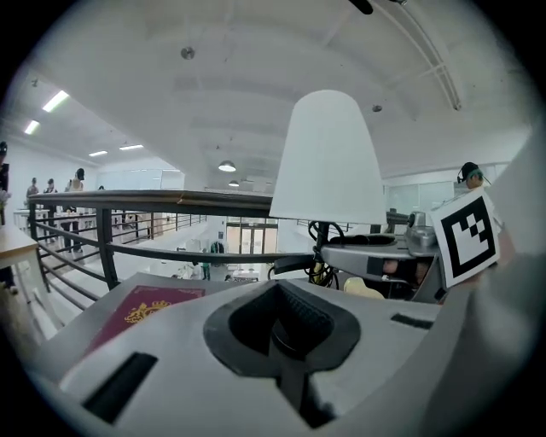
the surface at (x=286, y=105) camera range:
2.77 m
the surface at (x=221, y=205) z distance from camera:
0.43 m
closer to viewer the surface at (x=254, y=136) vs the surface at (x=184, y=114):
the surface at (x=184, y=114)
